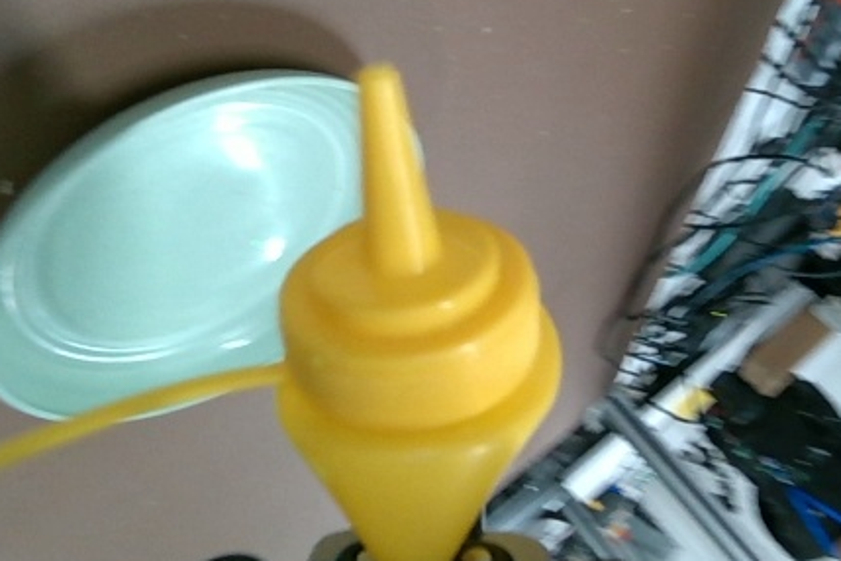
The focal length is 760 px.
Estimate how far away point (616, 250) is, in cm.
73.9
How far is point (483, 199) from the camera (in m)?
0.492
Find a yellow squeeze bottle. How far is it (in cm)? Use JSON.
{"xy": [424, 354], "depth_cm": 10.2}
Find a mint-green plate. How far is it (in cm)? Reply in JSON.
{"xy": [132, 271], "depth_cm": 31.9}
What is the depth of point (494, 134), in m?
0.446
